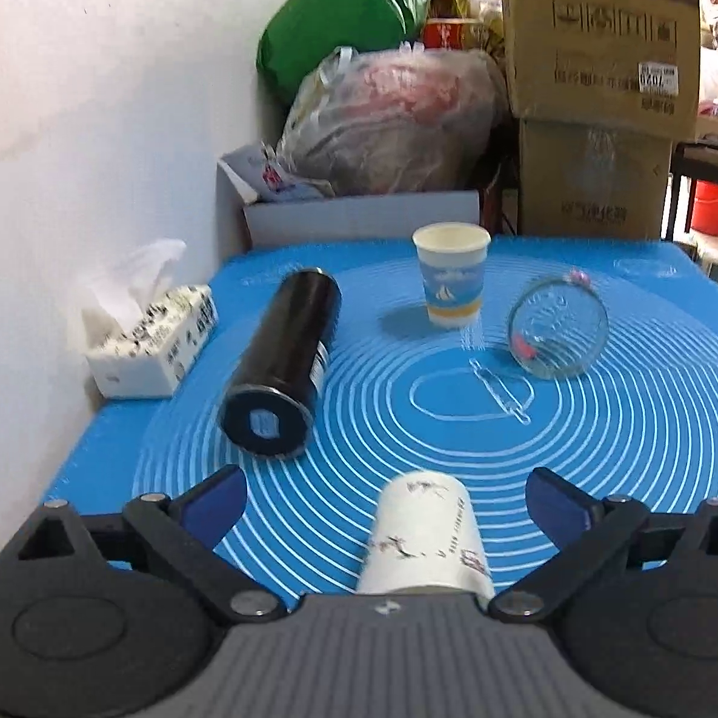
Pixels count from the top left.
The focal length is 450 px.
**Question:** What is the distance between the camera and the tissue pack in millimeters? Leave out the unit.
**Answer:** 358

**Question:** How long is the blue sailboat paper cup, as best you can tell in millimeters? Leave out the unit.
**Answer:** 102

**Question:** For a two-finger grasp, how wide is the blue sailboat paper cup in millimeters? Leave out the unit.
**Answer:** 57

**Question:** In this picture, how far from the camera is the blue sailboat paper cup in millimeters? Leave out the unit.
**Answer:** 383

